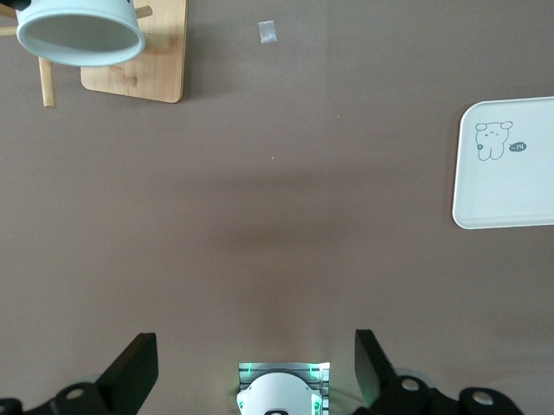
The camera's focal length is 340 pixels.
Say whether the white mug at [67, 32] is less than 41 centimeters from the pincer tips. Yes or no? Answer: yes
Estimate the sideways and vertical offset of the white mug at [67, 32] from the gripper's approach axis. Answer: 17.8 centimeters to the left, 20.9 centimeters up
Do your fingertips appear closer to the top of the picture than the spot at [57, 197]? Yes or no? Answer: no
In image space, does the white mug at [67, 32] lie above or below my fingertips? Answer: above
